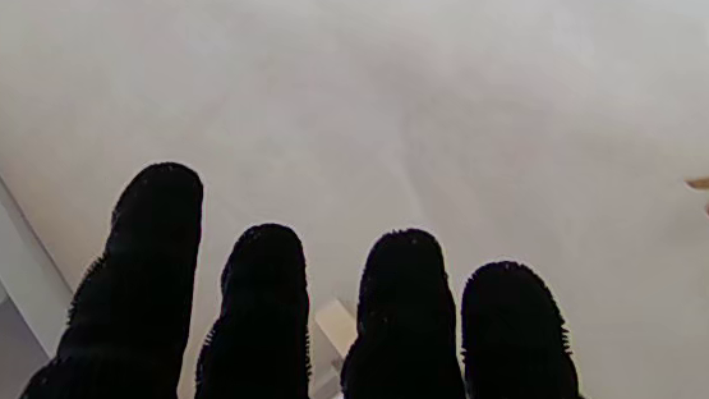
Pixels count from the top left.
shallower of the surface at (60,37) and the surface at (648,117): The surface at (648,117)
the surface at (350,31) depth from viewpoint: 0.586 m
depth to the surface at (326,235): 0.609 m
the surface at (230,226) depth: 0.624 m
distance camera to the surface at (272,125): 0.607 m
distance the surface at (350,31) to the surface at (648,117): 0.225 m
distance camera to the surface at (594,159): 0.563 m
